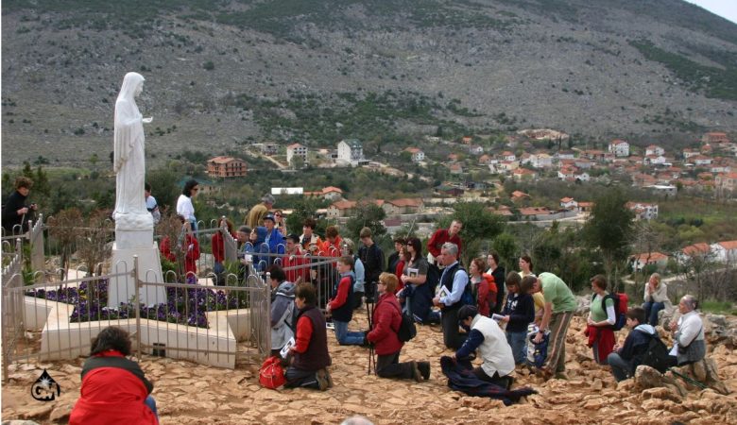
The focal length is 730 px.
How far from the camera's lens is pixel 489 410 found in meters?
6.29

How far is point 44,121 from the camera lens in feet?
182

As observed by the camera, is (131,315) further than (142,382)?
Yes

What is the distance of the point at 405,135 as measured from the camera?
259 feet

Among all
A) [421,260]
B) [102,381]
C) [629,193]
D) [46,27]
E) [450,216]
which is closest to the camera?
[102,381]

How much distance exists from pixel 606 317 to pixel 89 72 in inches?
2605

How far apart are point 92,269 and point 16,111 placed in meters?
53.2

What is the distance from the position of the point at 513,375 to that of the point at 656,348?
4.76 ft

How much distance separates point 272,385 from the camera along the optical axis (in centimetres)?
641

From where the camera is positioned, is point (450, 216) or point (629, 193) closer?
point (450, 216)

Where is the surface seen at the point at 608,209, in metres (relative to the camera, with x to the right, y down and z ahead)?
(10.72, -0.15, 32.66)

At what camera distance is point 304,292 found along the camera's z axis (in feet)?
20.6

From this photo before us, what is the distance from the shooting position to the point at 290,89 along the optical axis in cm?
7950

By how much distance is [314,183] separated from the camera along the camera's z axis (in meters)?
57.2

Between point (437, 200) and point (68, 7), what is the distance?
1951 inches

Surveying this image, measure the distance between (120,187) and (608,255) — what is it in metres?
27.7

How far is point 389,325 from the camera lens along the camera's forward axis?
6797 millimetres

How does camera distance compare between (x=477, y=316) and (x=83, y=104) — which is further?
(x=83, y=104)

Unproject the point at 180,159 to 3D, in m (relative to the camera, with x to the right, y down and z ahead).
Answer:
(-13.69, -3.90, 53.22)

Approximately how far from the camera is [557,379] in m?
7.70

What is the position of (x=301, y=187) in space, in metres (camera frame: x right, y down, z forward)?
(-4.98, -1.87, 54.56)

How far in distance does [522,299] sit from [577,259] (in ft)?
76.4

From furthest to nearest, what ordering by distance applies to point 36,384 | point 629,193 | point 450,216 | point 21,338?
1. point 629,193
2. point 450,216
3. point 21,338
4. point 36,384
